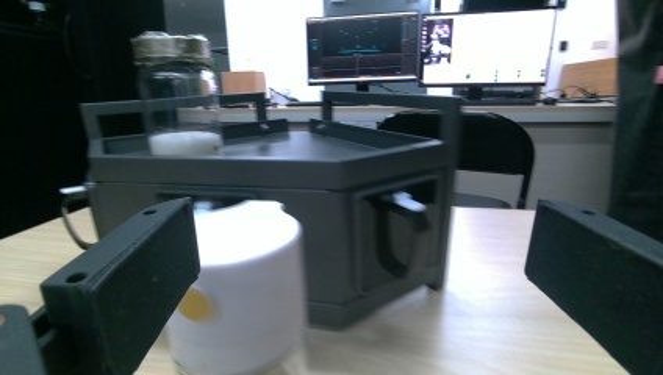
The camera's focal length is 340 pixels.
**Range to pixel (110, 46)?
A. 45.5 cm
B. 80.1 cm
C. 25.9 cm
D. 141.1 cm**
D.

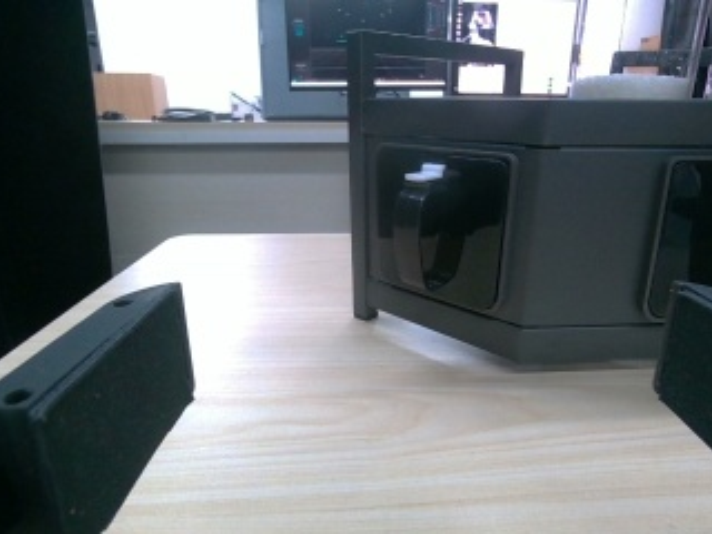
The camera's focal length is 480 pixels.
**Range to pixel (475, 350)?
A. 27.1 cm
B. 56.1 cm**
A.

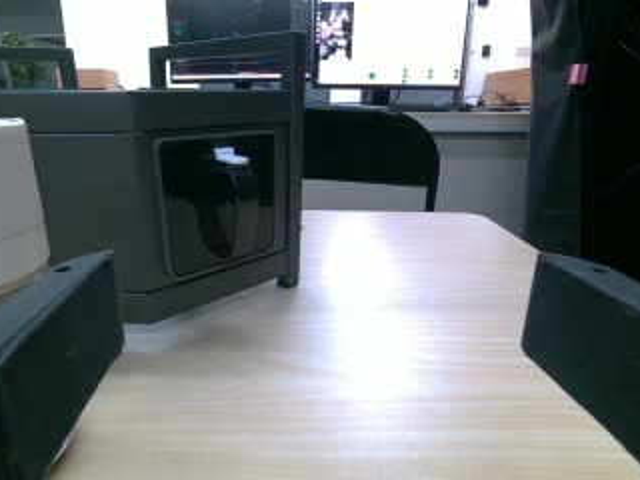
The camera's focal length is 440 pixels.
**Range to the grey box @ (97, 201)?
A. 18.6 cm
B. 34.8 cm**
A.

